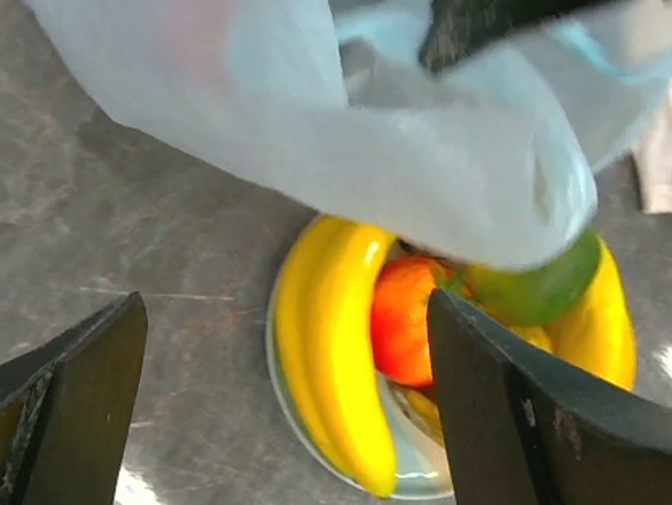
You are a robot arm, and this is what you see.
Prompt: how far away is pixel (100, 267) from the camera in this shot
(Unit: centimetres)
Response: The camera is 37.5cm from pixel (100, 267).

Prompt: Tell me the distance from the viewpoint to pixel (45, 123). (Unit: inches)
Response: Close to 14.6in.

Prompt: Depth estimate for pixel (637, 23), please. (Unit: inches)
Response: It's roughly 10.4in from the lens.

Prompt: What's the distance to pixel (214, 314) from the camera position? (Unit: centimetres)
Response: Pixel (214, 314) sits about 39.4cm away.

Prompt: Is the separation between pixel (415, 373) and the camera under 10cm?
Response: No

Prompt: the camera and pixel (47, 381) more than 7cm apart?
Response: Yes

